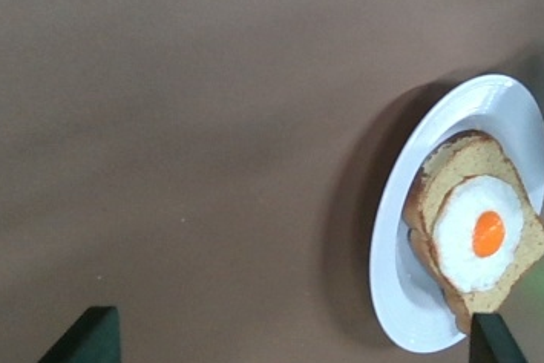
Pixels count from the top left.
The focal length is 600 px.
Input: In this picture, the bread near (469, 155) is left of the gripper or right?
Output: right
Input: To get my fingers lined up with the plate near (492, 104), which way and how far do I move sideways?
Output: right: 13.0 centimetres
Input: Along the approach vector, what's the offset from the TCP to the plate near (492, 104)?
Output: 28.8 centimetres
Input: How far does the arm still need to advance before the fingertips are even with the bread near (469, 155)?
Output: 28.8 centimetres
